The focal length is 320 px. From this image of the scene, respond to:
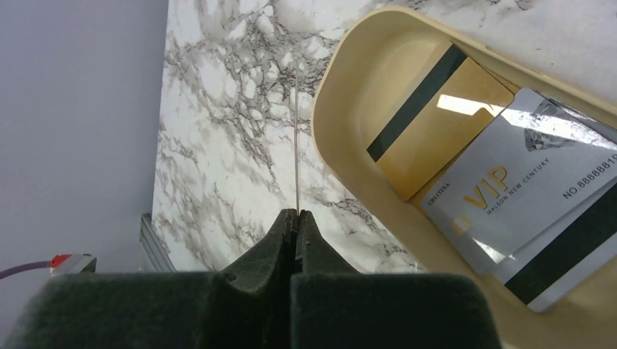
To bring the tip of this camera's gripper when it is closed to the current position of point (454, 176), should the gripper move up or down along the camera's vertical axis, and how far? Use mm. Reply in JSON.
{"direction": "up", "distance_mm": 19}

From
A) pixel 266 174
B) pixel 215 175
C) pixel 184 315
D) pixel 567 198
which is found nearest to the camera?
pixel 184 315

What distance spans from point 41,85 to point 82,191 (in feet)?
0.666

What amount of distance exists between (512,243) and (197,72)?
43.3cm

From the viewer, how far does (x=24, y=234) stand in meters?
0.571

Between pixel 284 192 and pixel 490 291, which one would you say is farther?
pixel 284 192

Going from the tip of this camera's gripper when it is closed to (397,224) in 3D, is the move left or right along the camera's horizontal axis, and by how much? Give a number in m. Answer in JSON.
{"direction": "right", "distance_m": 0.055}

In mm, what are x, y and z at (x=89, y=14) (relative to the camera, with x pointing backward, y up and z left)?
(-503, 261, 358)

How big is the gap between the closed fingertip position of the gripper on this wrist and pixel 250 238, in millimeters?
234

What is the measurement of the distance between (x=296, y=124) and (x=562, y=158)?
0.204 metres

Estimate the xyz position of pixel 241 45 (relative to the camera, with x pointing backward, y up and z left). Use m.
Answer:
(-0.357, 0.149, 0.079)

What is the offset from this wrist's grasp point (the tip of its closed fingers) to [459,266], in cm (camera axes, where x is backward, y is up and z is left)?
(-2.1, -3.0, -8.6)

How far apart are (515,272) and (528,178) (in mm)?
48

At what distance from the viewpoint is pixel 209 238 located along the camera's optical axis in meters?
0.450

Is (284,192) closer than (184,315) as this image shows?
No

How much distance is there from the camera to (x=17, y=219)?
555 mm

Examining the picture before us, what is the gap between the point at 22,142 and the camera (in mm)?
516

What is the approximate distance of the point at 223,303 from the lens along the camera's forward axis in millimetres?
36

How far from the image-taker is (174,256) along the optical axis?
1.853ft

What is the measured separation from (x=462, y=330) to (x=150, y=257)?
0.752 metres

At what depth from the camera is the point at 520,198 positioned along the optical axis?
6.03 inches

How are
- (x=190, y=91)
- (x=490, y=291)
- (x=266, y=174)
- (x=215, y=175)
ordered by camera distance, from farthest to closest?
(x=190, y=91) > (x=215, y=175) > (x=266, y=174) > (x=490, y=291)

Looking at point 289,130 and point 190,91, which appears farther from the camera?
point 190,91

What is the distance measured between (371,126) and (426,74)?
5.0cm

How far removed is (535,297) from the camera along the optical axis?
0.153 m

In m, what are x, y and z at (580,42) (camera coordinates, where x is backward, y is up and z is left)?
(-0.143, 0.062, -0.124)

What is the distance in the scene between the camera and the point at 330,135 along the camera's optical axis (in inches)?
8.66
